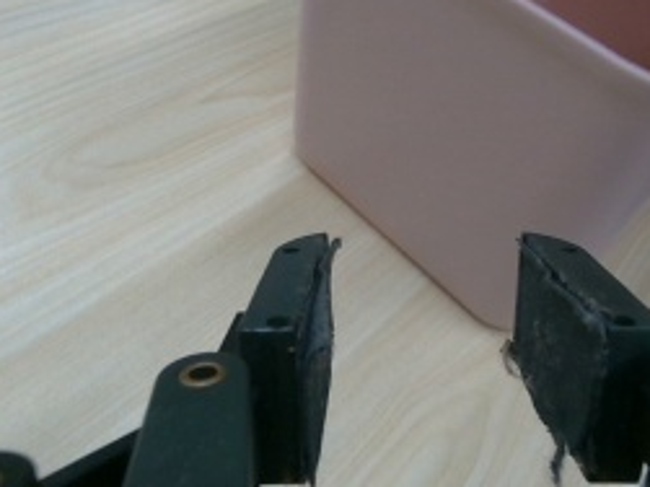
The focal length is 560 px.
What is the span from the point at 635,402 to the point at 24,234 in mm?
227

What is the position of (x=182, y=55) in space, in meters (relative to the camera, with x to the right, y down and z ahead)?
(-0.077, -0.103, 0.316)

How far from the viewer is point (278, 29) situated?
34.3cm

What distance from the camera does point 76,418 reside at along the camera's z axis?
0.624 ft

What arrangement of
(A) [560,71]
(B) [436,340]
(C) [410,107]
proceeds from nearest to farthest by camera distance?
1. (A) [560,71]
2. (C) [410,107]
3. (B) [436,340]

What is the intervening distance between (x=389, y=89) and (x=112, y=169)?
0.435 ft

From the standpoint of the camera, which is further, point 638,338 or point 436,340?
point 436,340

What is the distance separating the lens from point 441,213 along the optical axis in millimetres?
210

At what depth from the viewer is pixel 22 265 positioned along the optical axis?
0.732ft

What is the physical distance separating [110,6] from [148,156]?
129mm

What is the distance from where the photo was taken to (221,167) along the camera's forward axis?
266 mm

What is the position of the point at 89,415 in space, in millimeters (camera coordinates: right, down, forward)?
(-76, 56, 191)

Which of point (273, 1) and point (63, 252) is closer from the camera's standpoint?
point (63, 252)

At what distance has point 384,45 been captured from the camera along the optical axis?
189 mm

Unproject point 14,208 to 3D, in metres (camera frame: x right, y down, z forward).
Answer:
(-0.124, -0.014, 0.239)

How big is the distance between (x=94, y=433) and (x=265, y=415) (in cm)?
13.5

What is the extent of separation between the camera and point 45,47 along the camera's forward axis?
1.002 feet

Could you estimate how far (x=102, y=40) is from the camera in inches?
12.43

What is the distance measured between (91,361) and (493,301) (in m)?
0.147

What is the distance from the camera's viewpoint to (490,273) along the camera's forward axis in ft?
0.675

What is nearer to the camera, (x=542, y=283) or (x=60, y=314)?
(x=542, y=283)

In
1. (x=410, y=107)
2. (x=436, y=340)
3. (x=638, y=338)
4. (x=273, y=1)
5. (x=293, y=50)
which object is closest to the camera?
(x=638, y=338)

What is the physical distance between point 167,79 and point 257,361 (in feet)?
0.848
